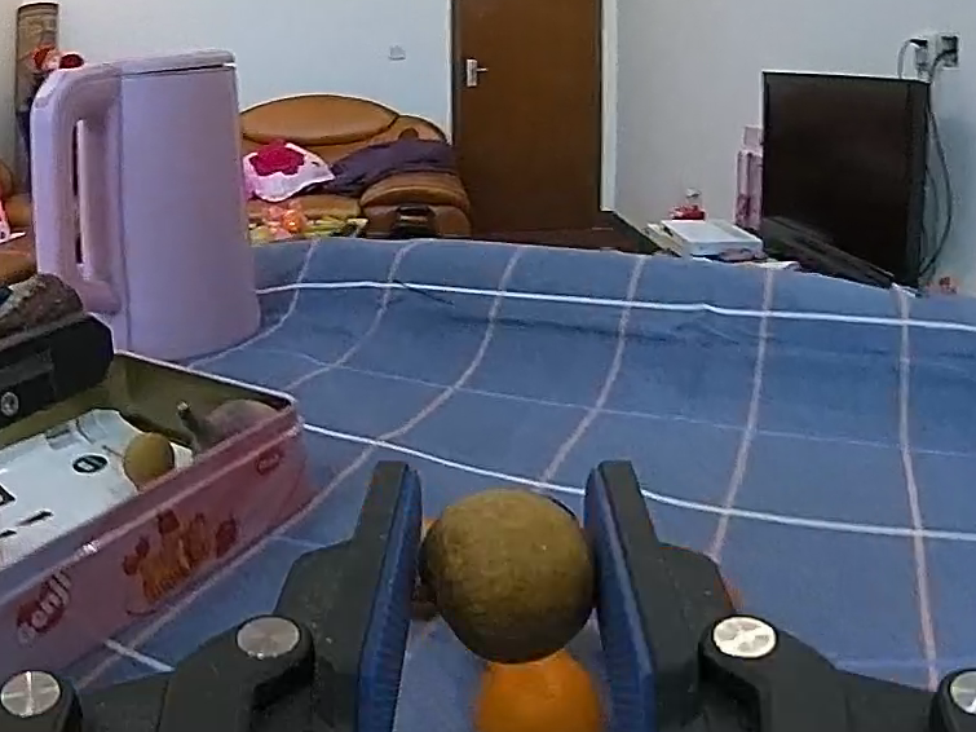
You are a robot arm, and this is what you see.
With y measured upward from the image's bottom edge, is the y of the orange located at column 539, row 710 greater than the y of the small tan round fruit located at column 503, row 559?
no
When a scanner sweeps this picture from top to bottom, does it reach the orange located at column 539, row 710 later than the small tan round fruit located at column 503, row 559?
yes
